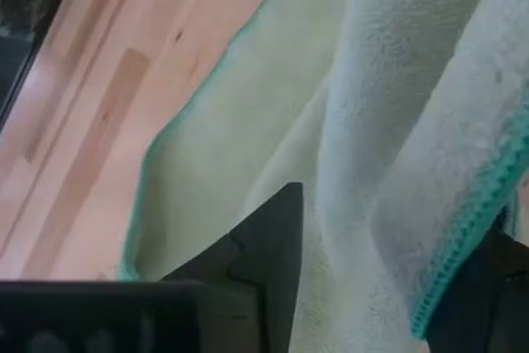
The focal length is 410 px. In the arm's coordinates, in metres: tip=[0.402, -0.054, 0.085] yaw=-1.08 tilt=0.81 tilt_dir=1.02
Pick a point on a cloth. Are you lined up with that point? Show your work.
Cloth: pixel (504, 48)
Spot straight below the gripper: (429, 226)
Gap right in the image: about 0.042 m
Gap up in the image: about 0.016 m
Image right, in the arm's axes = (cos(yaw), sin(yaw)) = (cos(-1.08), sin(-1.08)) = (0.471, -0.882)
Image up, in the arm's axes = (-sin(yaw), cos(yaw)) = (0.882, 0.471)
Move = gap right * image right + gap up * image up = 0.042 * (0.471, -0.882) + 0.016 * (0.882, 0.471) = (0.034, -0.030) m
Goal = tip + move = (0.402, -0.054) + (0.034, -0.030) = (0.436, -0.084) m
Distance to move = sqrt(0.034^2 + (-0.030)^2) = 0.045 m
Lined up (within 0.02 m)? 0.045 >= 0.02, so no
